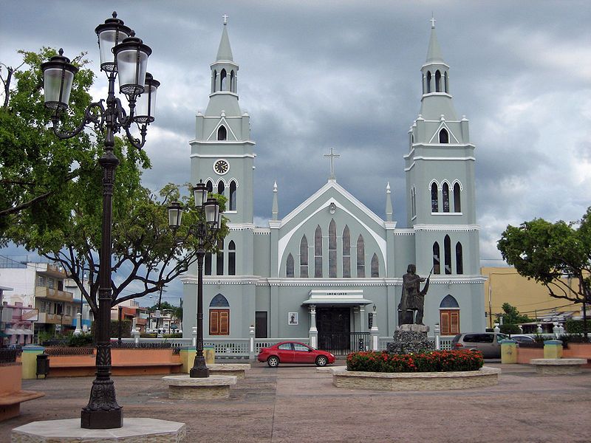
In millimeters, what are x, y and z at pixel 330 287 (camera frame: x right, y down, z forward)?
(2224, 4191, 44500)

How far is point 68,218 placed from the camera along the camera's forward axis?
56.6 feet

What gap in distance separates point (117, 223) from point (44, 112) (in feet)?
51.1

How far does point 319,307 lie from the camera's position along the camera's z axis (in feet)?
144

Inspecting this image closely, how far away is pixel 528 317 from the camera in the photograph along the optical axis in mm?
73375

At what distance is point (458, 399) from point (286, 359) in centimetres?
1694

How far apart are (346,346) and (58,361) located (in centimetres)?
2041

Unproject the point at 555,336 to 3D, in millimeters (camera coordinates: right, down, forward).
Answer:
(14021, 6203, 37906)

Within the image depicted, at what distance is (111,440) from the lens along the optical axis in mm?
8109

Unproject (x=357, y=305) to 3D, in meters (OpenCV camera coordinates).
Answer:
(3.80, 5.17, 43.25)

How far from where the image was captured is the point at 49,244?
28.2 m

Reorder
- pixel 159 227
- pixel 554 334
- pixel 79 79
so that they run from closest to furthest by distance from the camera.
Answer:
pixel 79 79, pixel 159 227, pixel 554 334

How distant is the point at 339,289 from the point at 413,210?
811 centimetres

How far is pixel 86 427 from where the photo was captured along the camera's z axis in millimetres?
8719

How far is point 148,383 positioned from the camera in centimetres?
2348

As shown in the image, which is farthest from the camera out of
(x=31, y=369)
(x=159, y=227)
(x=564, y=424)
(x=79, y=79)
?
(x=159, y=227)

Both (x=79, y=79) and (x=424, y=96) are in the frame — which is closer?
(x=79, y=79)

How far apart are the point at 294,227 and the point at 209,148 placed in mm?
7521

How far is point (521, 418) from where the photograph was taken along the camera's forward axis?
13.5m

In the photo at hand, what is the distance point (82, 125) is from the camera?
394 inches

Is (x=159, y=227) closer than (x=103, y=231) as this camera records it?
No

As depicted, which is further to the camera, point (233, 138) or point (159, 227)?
point (233, 138)

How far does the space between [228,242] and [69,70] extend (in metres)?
34.2
